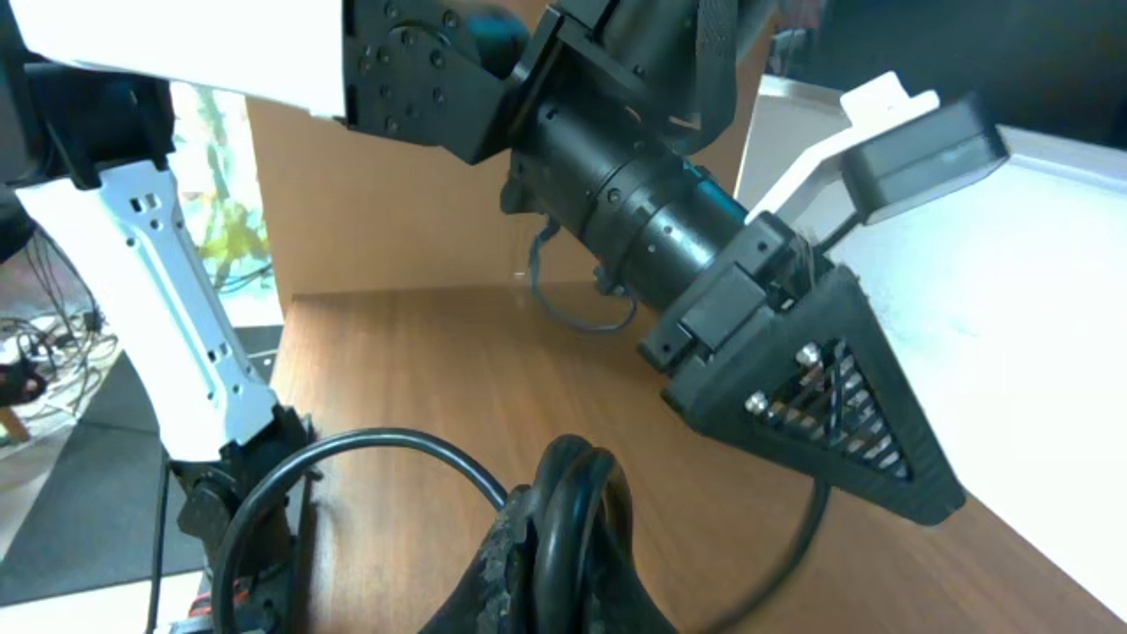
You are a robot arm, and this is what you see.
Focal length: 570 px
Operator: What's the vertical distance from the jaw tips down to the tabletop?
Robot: 0.389 meters
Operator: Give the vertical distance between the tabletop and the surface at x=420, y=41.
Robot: 0.448 meters
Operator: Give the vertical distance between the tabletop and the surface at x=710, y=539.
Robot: 0.000 meters
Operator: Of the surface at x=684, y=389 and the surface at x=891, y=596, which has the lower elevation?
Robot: the surface at x=891, y=596
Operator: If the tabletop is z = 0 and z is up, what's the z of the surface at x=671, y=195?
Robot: 0.406 meters
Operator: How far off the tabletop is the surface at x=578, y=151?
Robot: 0.415 meters
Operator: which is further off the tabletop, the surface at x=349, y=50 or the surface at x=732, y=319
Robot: the surface at x=349, y=50
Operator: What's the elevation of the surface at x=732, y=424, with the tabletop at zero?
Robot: 0.357 meters
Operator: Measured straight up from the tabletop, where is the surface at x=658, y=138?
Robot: 0.422 meters
